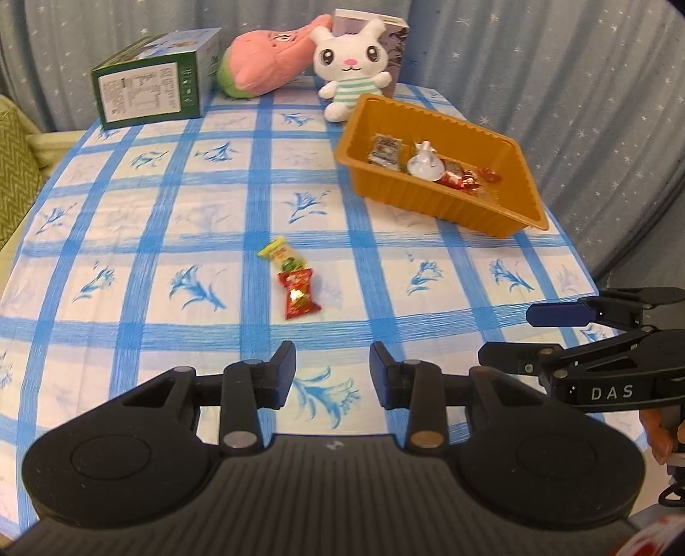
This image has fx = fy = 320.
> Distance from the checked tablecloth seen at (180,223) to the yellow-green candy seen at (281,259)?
133 millimetres
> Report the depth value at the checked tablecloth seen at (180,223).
333 millimetres
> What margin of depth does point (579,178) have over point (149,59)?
487 millimetres
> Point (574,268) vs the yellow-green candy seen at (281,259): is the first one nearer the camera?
No
